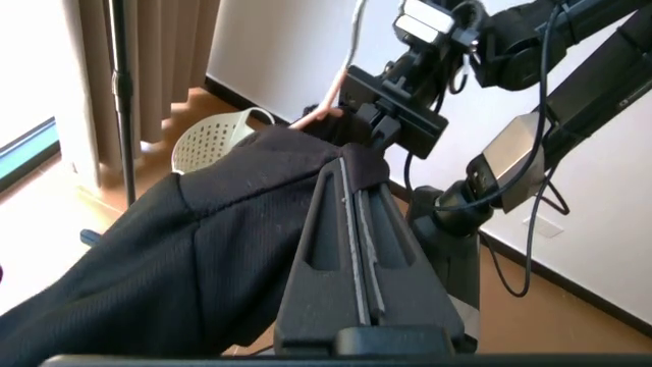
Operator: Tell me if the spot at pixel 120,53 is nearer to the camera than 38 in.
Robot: yes
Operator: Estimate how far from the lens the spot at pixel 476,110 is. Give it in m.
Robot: 1.442 m
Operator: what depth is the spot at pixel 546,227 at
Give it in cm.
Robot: 169.7 cm
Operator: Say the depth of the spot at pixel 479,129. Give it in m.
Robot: 1.494 m
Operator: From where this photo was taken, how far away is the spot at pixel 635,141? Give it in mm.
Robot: 1309 mm
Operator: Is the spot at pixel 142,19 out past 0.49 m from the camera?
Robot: yes
